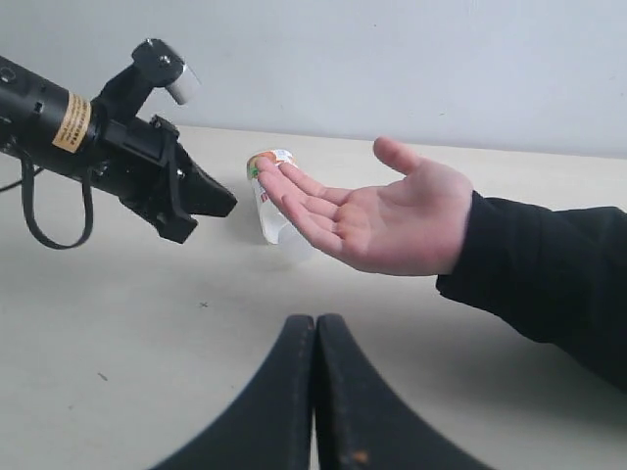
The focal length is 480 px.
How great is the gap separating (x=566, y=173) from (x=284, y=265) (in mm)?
388

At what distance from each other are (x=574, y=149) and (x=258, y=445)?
0.733 m

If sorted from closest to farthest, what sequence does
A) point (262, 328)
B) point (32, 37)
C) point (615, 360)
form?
1. point (615, 360)
2. point (262, 328)
3. point (32, 37)

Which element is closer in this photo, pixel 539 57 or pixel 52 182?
pixel 539 57

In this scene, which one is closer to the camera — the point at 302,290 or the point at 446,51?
the point at 302,290

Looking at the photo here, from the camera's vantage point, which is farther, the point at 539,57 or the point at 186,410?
the point at 539,57

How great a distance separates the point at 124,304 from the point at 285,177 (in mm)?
240

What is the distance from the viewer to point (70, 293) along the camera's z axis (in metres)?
0.516

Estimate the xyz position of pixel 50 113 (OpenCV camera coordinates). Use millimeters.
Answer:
(-164, -65, 306)

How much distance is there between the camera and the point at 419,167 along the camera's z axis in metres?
0.333

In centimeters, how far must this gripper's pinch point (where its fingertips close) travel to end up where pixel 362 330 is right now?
32.7

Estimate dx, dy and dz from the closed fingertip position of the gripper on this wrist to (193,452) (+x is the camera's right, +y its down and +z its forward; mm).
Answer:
(-15, -1, -57)

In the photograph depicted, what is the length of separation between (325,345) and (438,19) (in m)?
0.632

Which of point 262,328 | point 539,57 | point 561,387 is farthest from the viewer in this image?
point 539,57

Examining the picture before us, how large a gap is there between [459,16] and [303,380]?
643 millimetres

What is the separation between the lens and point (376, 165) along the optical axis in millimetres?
687

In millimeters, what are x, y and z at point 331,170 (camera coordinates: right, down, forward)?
(27, -64, 685)

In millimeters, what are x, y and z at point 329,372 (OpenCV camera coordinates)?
(3, 29, 89)

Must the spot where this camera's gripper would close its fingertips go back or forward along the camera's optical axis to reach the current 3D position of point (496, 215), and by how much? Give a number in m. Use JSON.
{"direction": "forward", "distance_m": 0.184}

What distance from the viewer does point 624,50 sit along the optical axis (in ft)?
1.932

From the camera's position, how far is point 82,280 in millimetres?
531

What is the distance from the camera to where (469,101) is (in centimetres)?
69.1

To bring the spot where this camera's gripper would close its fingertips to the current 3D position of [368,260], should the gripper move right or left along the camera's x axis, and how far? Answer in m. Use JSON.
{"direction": "right", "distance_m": 0.038}

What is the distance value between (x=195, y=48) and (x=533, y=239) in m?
0.649

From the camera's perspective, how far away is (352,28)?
2.243 ft

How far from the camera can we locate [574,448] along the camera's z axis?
0.333 meters

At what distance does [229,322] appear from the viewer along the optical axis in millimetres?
460
